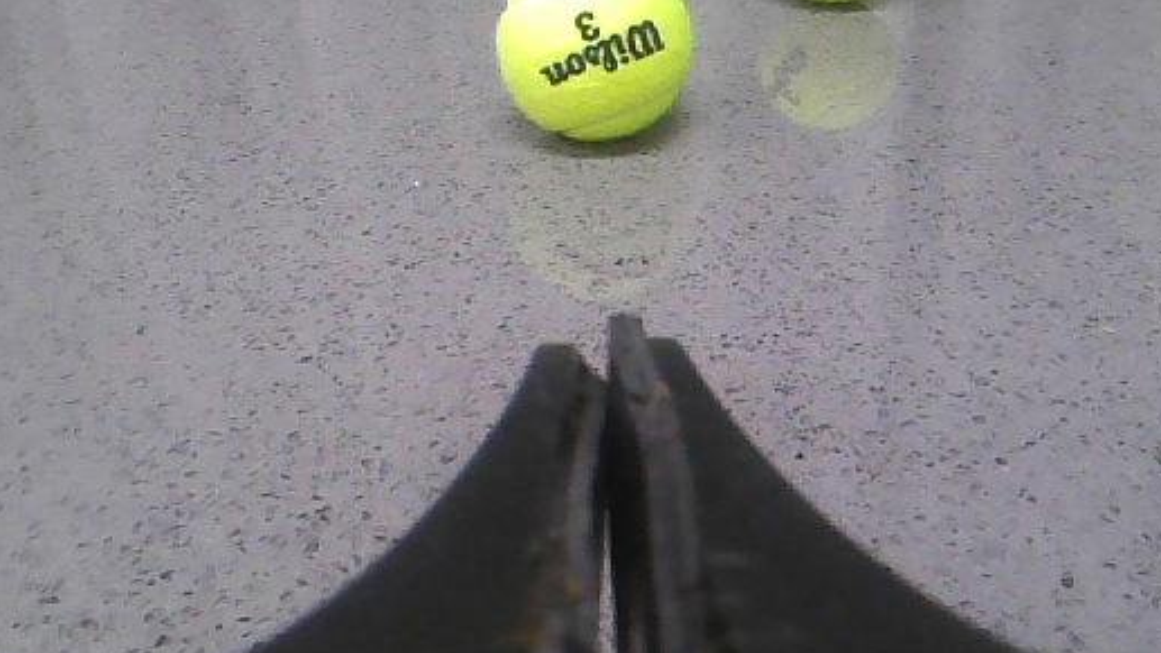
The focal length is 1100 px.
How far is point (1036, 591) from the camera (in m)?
0.196
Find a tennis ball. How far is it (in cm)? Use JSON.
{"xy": [591, 34], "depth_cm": 33.7}
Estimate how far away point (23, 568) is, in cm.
20.6
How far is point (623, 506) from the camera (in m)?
0.098
